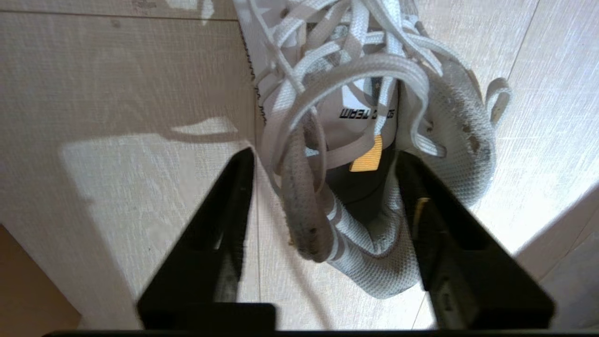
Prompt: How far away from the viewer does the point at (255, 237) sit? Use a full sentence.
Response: The estimated depth of the point at (255, 237) from the camera is 0.275 meters.

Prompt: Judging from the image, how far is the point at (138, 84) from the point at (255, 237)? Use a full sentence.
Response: Going straight from the point at (138, 84) to the point at (255, 237) covers 0.157 meters.

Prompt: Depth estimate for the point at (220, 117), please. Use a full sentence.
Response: By my estimate, the point at (220, 117) is 0.210 meters from the camera.

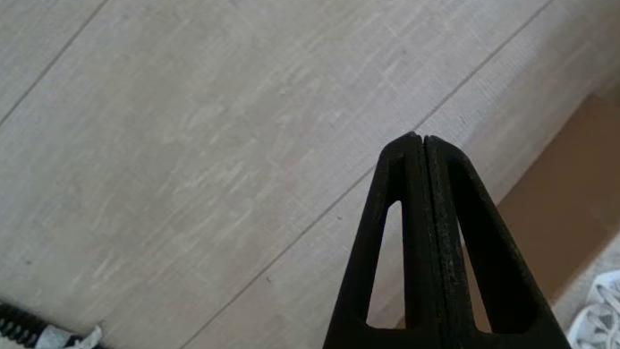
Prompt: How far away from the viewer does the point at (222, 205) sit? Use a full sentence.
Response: The estimated depth of the point at (222, 205) from the camera is 0.438 meters.

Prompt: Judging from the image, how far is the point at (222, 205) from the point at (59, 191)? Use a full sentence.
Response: Going straight from the point at (222, 205) to the point at (59, 191) covers 0.116 meters.

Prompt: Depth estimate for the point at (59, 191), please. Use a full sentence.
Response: By my estimate, the point at (59, 191) is 0.439 meters from the camera.

